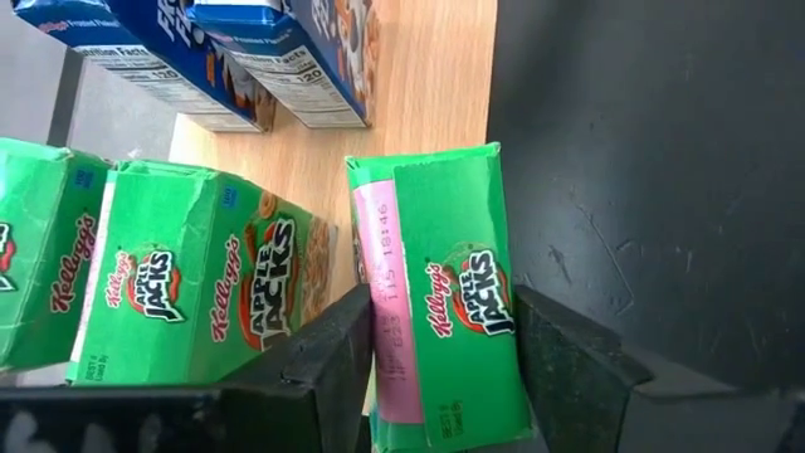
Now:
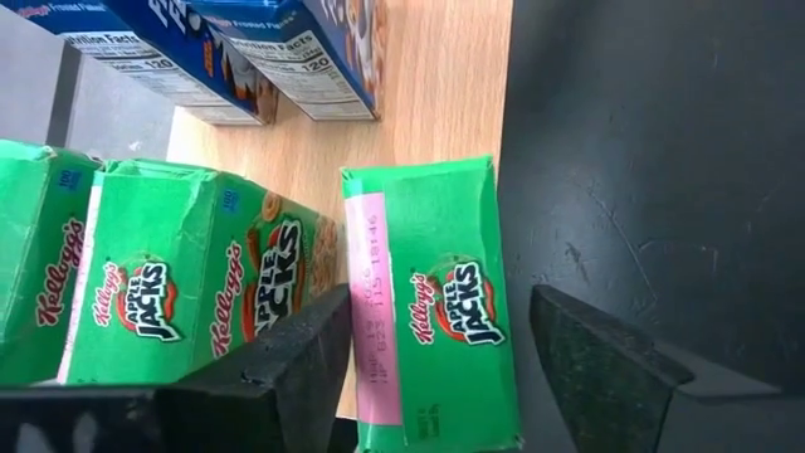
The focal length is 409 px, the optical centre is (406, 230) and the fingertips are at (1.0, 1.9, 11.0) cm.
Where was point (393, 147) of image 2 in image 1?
[383, 153]
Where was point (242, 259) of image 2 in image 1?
[239, 252]
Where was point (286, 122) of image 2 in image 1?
[282, 129]
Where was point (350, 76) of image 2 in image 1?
[341, 86]
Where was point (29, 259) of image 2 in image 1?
[47, 250]
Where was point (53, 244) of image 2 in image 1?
[67, 237]
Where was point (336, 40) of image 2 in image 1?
[328, 54]
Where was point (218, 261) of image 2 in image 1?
[218, 252]
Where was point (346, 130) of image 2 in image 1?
[339, 137]
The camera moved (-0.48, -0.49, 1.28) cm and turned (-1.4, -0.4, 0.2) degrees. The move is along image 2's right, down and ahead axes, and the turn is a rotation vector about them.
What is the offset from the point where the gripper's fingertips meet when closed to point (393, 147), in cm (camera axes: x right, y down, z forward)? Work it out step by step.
Same point in image 1: (383, 153)
Lens distortion: small
Without the rotation = (383, 153) rotated by (1.4, 0.4, -0.2) degrees = (385, 143)
Disparity in x = 385 - 393 = -8 px, too small to triangulate
Estimated depth: about 23.1 cm
Right of the camera = (x - centre x) * depth / focal length = (393 - 406) * 23.1 / 409 = -0.7 cm
Down from the camera = (y - centre y) * depth / focal length = (147 - 230) * 23.1 / 409 = -4.7 cm
Offset = (right, down, depth) - fingertips = (-0.7, -4.7, 23.1) - (1.0, 1.9, 11.0) = (-1.7, -6.6, 12.1) cm
If I closed now, would that point be between the fingertips? no
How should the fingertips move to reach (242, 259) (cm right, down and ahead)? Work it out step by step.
Same point in image 1: (239, 252)
Lens distortion: small
Without the rotation = (239, 252) rotated by (1.4, 0.4, -0.2) degrees = (243, 243)
Disparity in y = 243 - 259 = -16 px
Pixels from centre = 243 - 230 = 13 px
Depth = (focal length * move down - pixels from centre * move ahead) / disparity = (409 * (-0.49) - 13 * 1.28) / (-16) = (-200.41 - 16.64) / (-16) = -217.05 / (-16) = 13.6 cm
Right of the camera = (x - centre x) * depth / focal length = (242 - 406) * 13.6 / 409 = -5.5 cm
Down from the camera = (y - centre y) * depth / focal length = (259 - 230) * 13.6 / 409 = 1.0 cm
Offset = (right, down, depth) - fingertips = (-5.5, 1.0, 13.6) - (1.0, 1.9, 11.0) = (-6.5, -0.9, 2.6) cm
If I closed now, would that point be between the fingertips? no
